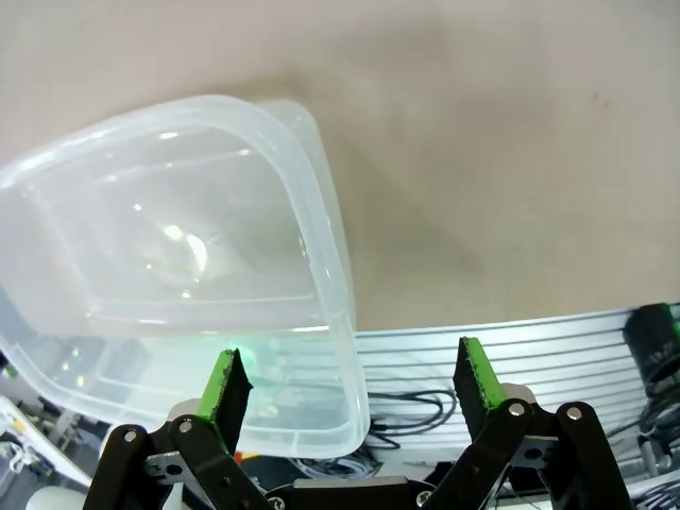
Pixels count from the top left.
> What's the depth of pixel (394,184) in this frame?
21.7 centimetres.
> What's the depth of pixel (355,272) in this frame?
25.7 centimetres.
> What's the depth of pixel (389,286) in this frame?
25.9 centimetres.
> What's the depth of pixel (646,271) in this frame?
21.4 centimetres.
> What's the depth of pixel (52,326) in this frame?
38.9 centimetres.
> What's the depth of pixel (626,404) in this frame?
49.5 centimetres.
